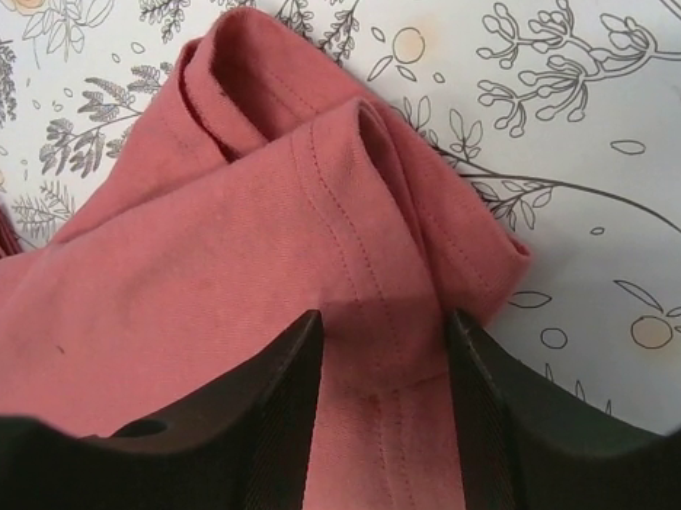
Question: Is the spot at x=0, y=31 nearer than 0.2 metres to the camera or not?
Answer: No.

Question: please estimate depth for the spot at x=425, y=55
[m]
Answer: About 0.140 metres.

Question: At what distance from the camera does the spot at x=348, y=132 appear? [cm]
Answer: Roughly 13.3 centimetres.

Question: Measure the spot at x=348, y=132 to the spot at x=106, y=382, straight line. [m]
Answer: That's roughly 0.139 metres.

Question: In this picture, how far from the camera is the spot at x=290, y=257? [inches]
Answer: Somewhere near 6.0 inches.

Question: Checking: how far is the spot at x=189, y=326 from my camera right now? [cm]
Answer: Approximately 17.9 centimetres.

